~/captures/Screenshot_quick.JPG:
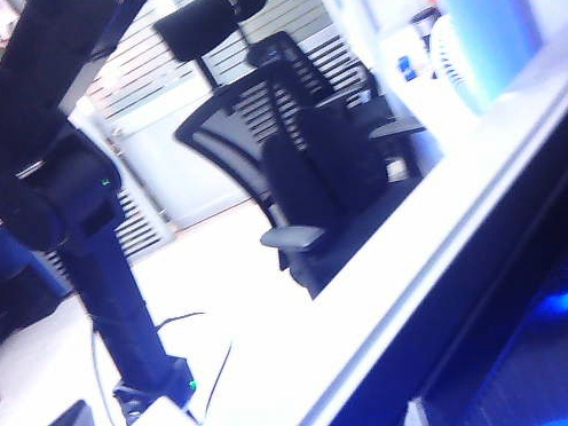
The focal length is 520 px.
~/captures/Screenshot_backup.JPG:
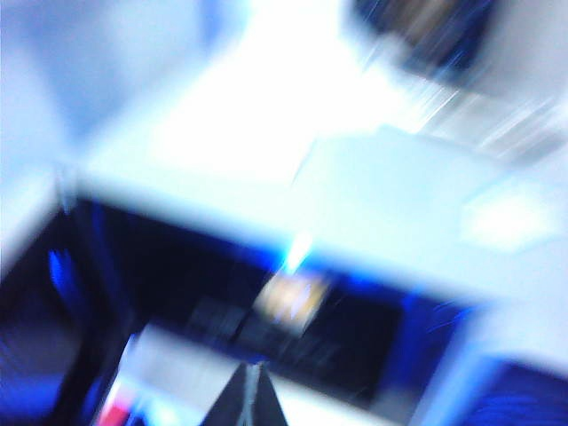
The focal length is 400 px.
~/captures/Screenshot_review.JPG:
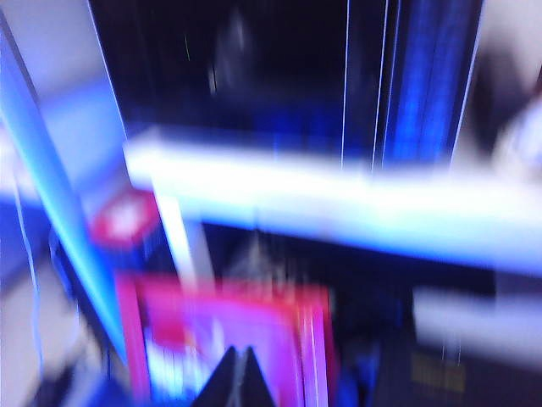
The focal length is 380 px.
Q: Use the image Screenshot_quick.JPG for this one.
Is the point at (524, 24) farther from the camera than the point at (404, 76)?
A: no
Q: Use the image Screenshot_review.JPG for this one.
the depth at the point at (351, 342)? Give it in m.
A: 0.63m
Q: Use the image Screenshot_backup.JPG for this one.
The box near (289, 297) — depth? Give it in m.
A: 0.51m
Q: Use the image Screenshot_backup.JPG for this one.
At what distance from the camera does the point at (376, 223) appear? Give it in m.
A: 0.31m
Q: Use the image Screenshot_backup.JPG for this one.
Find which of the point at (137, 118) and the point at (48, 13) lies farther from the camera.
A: the point at (48, 13)
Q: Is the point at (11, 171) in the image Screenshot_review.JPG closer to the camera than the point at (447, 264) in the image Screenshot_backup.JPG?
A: no
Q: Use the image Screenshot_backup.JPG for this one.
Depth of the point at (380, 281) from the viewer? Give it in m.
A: 0.29m
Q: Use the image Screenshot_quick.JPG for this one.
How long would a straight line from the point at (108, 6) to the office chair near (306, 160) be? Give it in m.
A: 1.24m
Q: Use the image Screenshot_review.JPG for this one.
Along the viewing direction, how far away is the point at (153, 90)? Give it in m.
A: 0.57m
